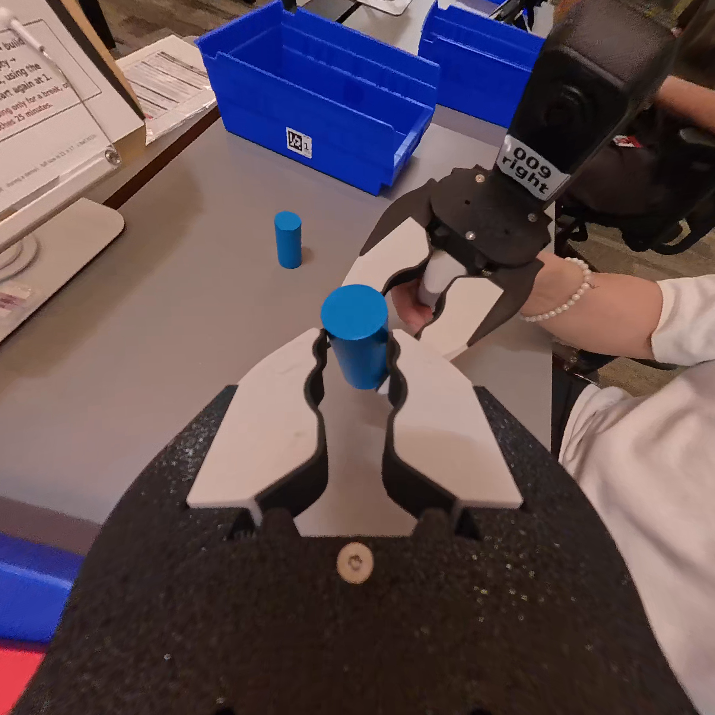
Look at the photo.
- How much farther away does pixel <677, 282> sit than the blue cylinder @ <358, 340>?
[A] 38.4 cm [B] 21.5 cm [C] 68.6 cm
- B
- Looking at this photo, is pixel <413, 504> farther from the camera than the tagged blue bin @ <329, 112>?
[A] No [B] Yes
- A
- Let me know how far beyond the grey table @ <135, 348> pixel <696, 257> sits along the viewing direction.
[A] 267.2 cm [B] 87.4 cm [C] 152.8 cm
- C
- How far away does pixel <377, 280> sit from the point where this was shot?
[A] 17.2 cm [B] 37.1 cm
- A
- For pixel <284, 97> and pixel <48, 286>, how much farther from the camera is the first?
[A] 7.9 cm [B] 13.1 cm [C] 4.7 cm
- A
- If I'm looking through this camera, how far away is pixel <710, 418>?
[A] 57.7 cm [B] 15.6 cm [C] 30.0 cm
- C
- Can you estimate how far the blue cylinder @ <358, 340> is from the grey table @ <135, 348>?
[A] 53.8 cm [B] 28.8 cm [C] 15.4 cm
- B
